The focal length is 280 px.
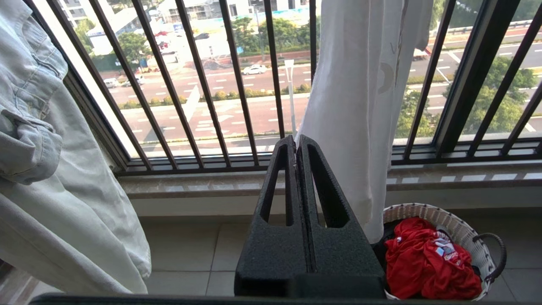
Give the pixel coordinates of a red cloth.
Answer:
(427, 259)

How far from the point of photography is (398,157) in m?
1.186
